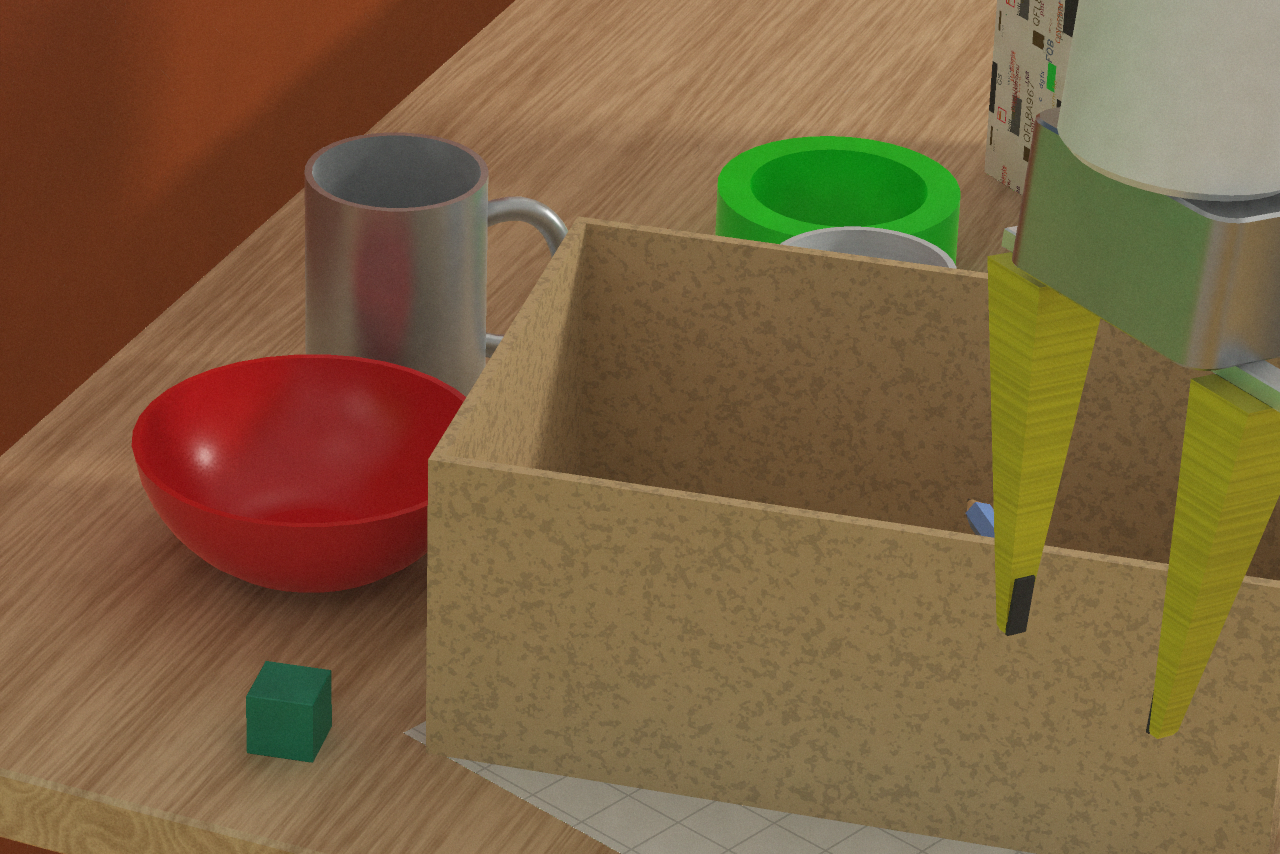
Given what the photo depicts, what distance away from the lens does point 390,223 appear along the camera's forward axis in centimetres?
173.5

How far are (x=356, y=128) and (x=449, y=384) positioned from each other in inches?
21.24

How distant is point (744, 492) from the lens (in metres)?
1.732

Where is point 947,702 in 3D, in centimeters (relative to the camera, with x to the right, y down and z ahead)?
(10.5, 9.4, 152.1)

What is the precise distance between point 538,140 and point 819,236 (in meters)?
0.300

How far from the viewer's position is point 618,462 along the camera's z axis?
173.9 cm

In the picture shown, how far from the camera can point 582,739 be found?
1.566 meters

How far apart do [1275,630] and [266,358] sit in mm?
453

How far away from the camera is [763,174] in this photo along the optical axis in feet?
6.285

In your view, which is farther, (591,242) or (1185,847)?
(591,242)

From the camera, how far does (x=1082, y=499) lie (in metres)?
1.696

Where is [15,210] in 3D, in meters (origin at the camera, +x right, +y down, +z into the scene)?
(-0.276, -0.096, 1.960)

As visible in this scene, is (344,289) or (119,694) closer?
(119,694)

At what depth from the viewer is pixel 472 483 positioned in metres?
1.528

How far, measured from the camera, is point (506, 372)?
1.601m

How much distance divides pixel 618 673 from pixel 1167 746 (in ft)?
0.631
